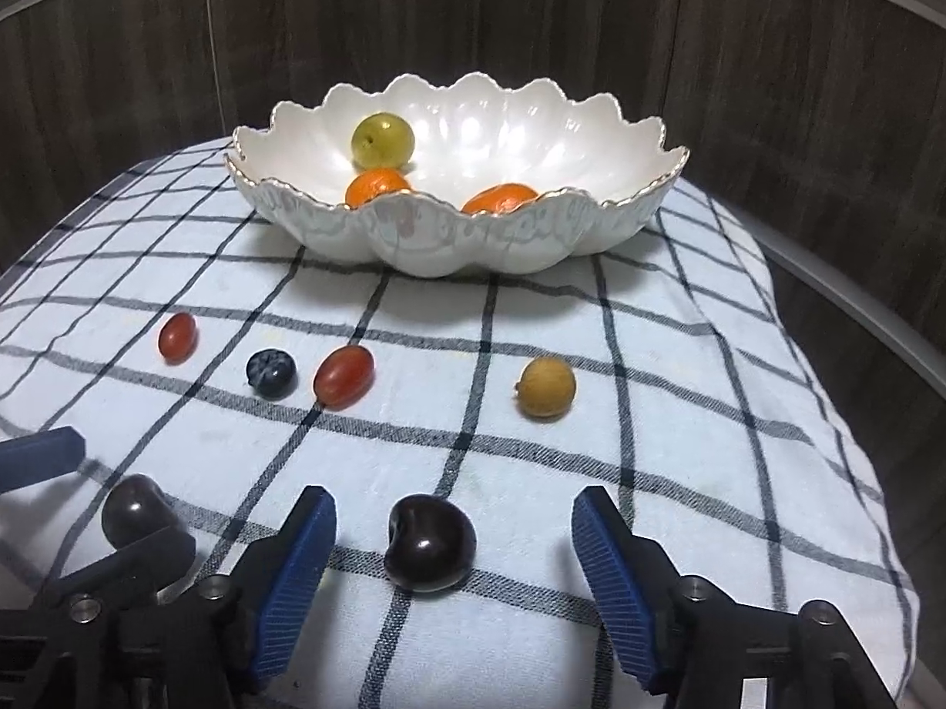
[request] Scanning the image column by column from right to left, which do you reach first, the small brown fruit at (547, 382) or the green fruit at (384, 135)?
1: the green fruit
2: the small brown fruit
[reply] 2
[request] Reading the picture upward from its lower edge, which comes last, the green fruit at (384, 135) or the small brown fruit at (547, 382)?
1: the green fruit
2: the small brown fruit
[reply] 1
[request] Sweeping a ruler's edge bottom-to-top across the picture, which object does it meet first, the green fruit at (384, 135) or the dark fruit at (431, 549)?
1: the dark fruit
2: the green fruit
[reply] 1
